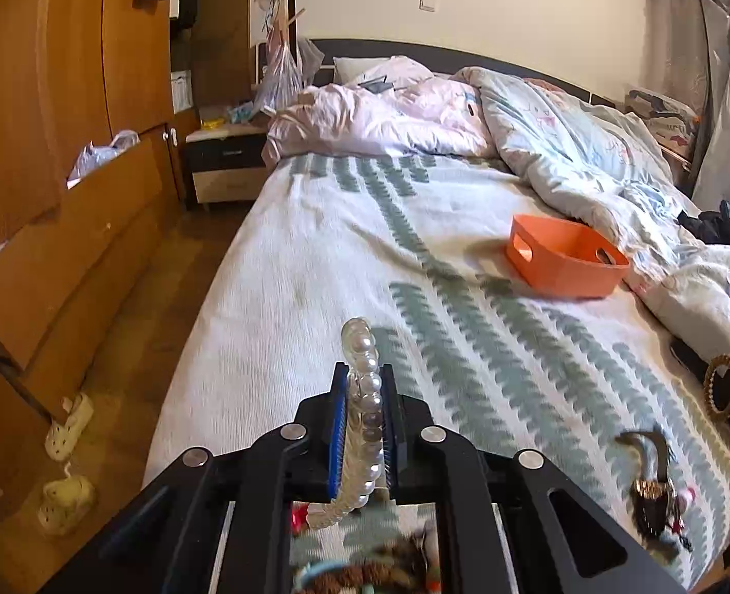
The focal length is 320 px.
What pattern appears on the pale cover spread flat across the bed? It has grey-green, leaf-like bands with scalloped edges running along it.
How far is pixel (606,449) from me, looking through this camera (millimetres)? A rough figure will do. 218
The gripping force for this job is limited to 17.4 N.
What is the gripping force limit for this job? 17.4 N
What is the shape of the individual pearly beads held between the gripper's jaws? Round, like small spheres
Estimate the distance between the camera and the patterned bedspread at (317,245). Give it in millimetres. A rough figure will do. 471
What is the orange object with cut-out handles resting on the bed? It is an open plastic basket.
